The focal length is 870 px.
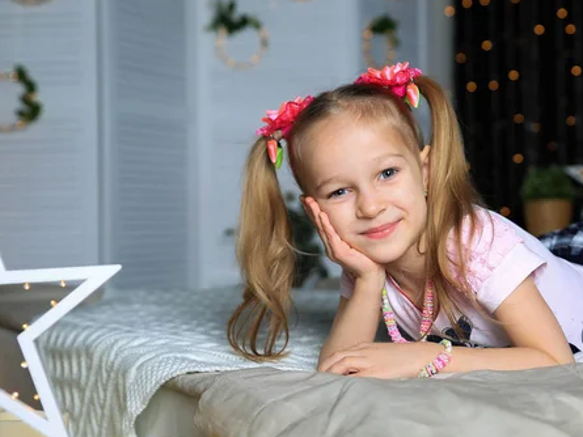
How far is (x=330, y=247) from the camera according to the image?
1.47 metres

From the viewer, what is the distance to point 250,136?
480cm

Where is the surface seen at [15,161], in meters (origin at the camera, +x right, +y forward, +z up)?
(-1.36, 4.35, 0.28)

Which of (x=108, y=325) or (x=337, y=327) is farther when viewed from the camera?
(x=108, y=325)

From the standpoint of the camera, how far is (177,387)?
4.47 feet

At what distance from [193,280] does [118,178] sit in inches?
30.5

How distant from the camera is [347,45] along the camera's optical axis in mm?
4641

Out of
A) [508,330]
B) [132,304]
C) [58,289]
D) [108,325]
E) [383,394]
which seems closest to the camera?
[383,394]

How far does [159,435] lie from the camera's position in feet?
4.80

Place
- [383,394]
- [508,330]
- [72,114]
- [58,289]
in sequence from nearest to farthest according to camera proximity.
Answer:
[383,394], [508,330], [58,289], [72,114]

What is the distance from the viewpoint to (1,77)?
432 centimetres

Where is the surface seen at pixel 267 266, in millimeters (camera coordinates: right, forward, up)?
(-43, 1587, -87)

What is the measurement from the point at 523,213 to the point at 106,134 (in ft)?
7.05

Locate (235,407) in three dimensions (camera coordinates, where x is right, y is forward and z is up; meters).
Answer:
(-0.07, 1.09, -0.24)

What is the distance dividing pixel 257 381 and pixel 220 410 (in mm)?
60

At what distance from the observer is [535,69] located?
14.5 ft

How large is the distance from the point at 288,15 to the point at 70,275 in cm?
386

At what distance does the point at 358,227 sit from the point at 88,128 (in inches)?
122

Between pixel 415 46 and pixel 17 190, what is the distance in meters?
2.29

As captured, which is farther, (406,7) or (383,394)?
(406,7)

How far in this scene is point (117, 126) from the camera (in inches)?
173

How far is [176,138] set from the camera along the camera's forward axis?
15.5ft
